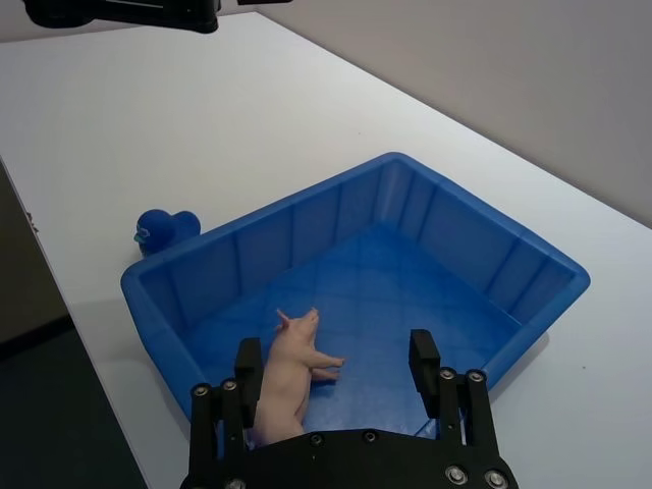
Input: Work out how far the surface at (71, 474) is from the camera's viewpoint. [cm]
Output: 75.4 centimeters
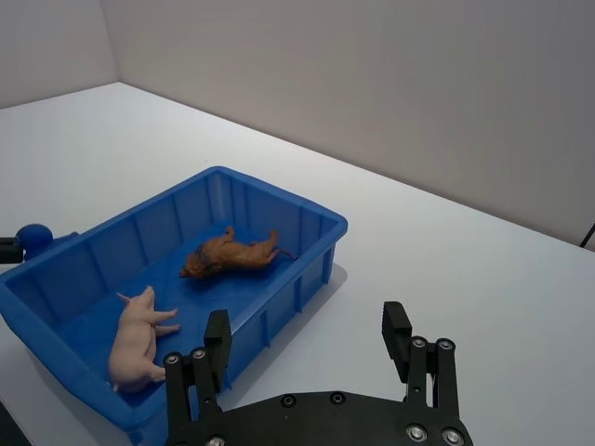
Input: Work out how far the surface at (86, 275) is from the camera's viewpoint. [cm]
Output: 32.4 centimeters
